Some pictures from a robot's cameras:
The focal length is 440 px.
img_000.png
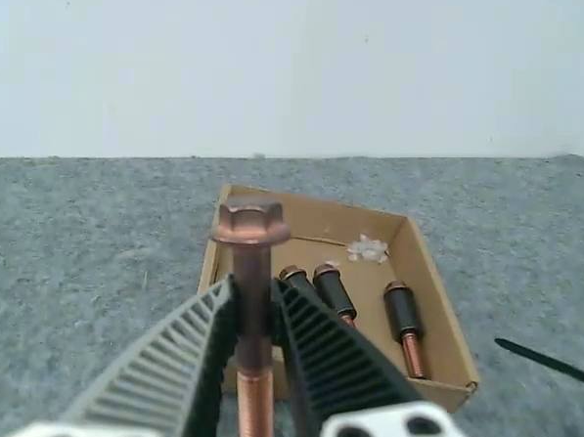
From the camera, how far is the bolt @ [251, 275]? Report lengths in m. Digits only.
0.113
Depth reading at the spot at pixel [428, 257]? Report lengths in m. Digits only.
0.313
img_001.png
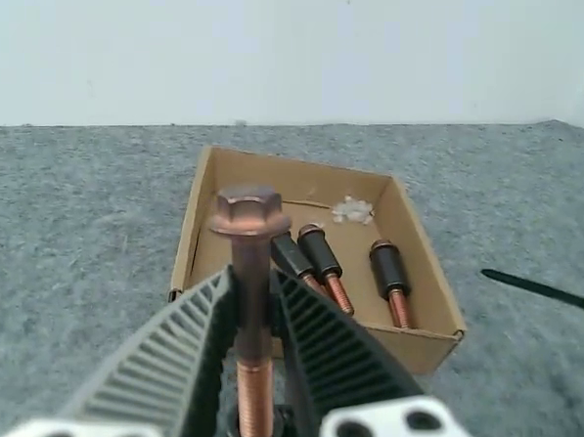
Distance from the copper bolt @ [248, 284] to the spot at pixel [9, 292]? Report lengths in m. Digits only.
0.193
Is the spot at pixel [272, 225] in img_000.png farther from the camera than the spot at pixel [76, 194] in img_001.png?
no
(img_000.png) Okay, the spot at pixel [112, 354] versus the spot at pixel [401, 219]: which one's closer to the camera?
spot at pixel [112, 354]
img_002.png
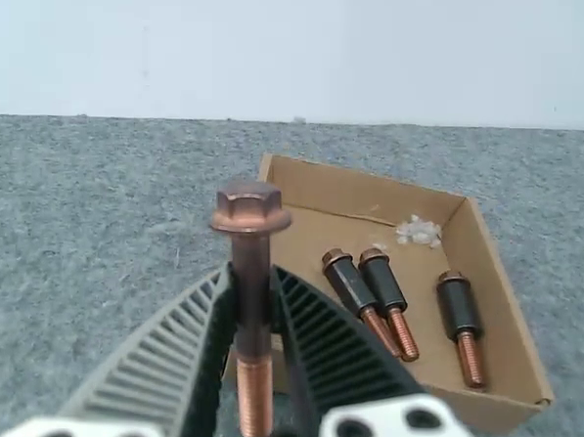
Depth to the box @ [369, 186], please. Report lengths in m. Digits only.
0.317
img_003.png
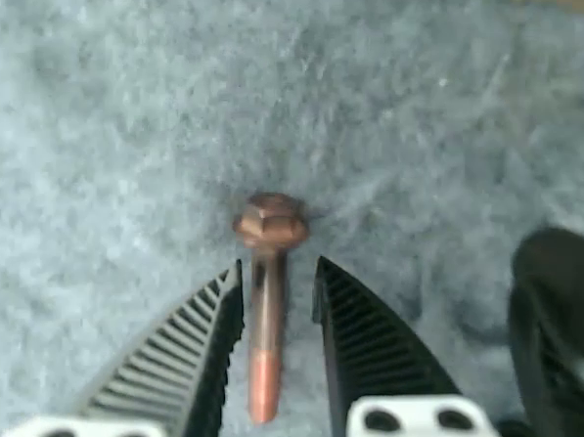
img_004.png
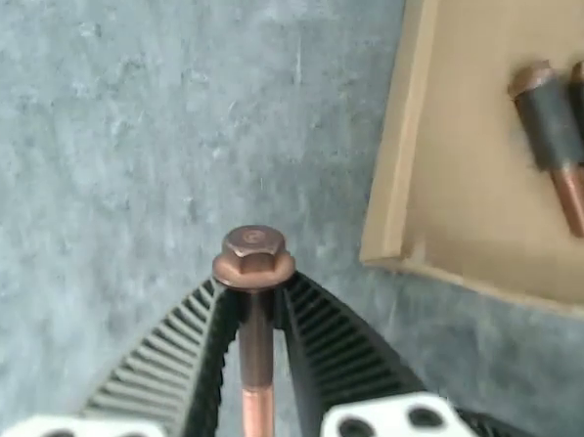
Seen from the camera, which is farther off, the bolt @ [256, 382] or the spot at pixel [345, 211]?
spot at pixel [345, 211]
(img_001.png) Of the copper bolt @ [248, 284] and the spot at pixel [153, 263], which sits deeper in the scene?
spot at pixel [153, 263]
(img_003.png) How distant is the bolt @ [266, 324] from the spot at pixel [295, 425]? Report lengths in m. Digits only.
0.045
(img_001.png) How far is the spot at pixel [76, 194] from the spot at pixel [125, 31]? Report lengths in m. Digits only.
0.149
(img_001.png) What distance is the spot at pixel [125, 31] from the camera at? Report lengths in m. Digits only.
0.373
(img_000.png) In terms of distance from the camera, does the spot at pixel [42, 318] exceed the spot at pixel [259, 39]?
no
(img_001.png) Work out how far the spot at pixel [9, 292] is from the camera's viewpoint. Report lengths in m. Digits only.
0.241
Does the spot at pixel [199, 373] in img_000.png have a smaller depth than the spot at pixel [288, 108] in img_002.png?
yes
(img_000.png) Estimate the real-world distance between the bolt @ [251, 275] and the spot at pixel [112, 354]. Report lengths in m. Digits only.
0.173
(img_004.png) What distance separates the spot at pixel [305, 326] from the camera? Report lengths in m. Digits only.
0.096
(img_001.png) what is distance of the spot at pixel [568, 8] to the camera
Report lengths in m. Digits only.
0.540
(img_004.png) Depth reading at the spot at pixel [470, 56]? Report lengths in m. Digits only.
0.193
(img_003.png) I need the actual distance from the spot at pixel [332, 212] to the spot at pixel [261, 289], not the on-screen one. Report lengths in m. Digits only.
0.029
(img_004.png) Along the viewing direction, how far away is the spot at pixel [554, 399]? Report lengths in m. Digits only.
0.178
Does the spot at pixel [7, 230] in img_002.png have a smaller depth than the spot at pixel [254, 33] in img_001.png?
yes
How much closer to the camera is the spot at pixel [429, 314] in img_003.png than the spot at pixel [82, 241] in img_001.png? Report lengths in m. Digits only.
0.149
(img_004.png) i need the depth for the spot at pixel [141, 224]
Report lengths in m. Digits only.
0.184
